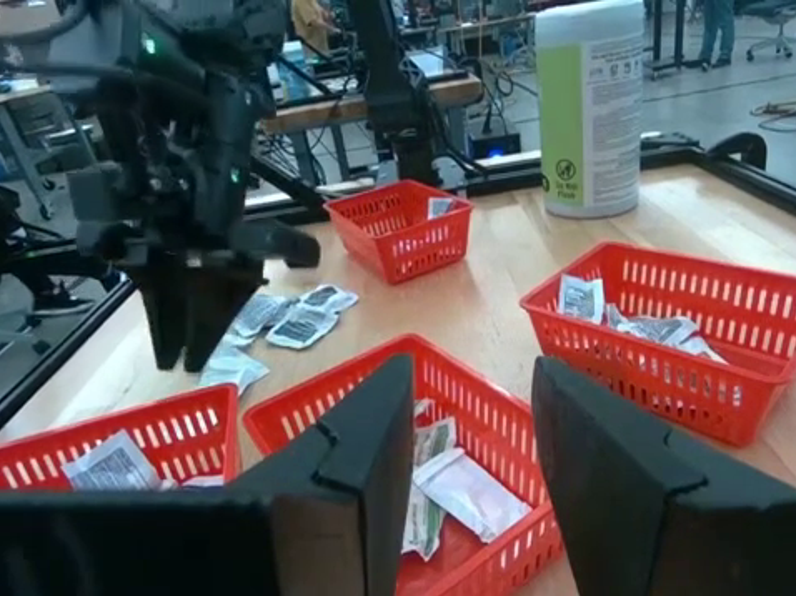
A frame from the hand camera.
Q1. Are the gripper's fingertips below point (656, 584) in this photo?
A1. No.

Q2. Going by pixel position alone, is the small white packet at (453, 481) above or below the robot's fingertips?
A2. Below.

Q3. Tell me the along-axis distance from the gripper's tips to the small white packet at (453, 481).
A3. 5.3 in.

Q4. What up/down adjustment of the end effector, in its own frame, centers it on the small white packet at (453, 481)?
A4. Down by 5.1 in.

